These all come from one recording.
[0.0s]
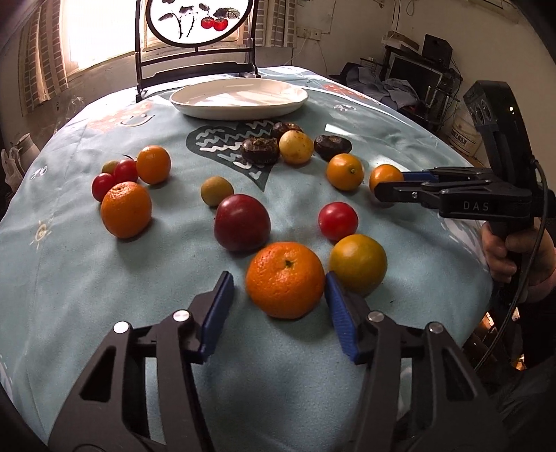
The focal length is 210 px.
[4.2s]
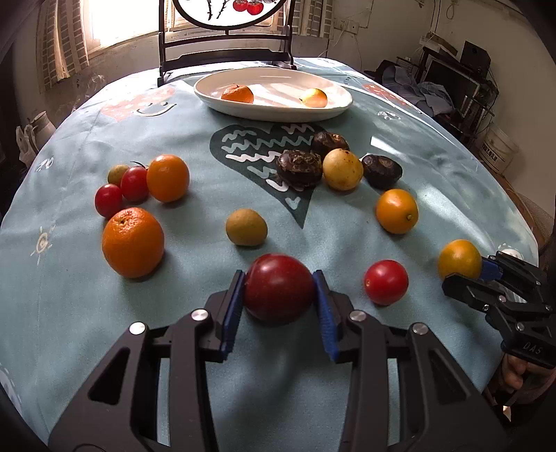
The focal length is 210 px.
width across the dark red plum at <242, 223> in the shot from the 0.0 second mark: 37mm
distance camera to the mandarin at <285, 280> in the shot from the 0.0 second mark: 103mm
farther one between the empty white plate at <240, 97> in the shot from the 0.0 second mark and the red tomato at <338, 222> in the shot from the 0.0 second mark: the empty white plate
